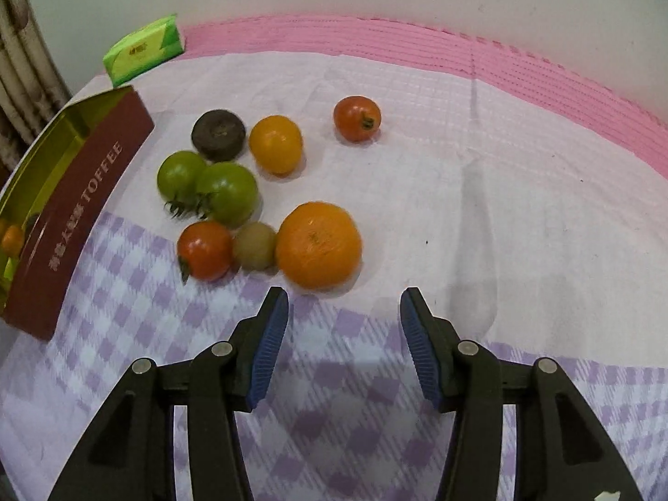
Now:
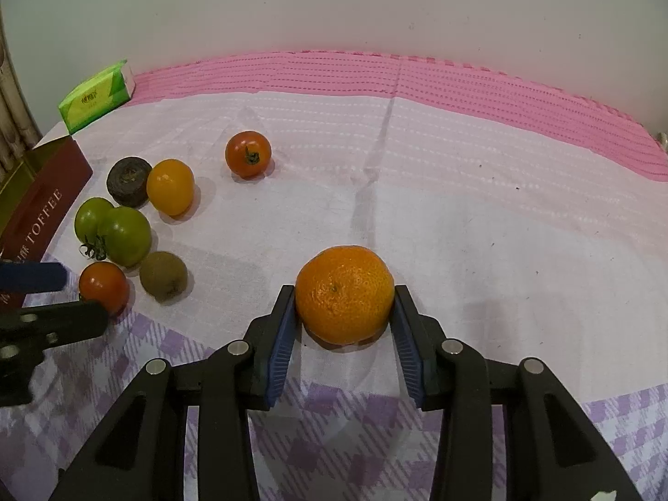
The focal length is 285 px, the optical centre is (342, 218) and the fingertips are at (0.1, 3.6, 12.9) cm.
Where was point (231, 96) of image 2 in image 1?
[310, 56]
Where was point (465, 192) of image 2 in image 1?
[544, 178]
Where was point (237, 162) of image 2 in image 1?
[349, 126]
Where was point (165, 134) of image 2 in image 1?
[242, 89]
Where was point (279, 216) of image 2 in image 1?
[395, 183]
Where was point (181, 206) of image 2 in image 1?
[291, 165]
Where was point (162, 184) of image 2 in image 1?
[273, 141]
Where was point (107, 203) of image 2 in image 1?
[197, 158]
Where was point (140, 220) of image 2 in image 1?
[248, 178]
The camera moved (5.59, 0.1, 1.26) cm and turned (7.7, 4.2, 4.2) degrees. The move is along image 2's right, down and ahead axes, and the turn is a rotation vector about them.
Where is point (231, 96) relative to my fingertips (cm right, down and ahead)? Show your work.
In image 1: (310, 56)
Lens distortion: too large to triangulate
Depth ≈ 27.8 cm
Right of the camera ≈ -12.3 cm
Down from the camera ≈ -13.5 cm
Offset = (right, down, depth) - fingertips = (-12.3, -13.5, 27.8) - (0.1, 3.6, 12.9) = (-12.4, -17.1, 14.9) cm
Between the fingers? no
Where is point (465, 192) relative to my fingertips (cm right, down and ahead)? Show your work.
In image 1: (544, 178)
Lens distortion: too large to triangulate
Depth ≈ 16.8 cm
Right of the camera ≈ 7.7 cm
Down from the camera ≈ -1.6 cm
Offset = (right, down, depth) - fingertips = (7.7, -1.6, 16.8) - (0.1, 3.6, 12.9) = (7.6, -5.2, 3.9) cm
Between the fingers? no
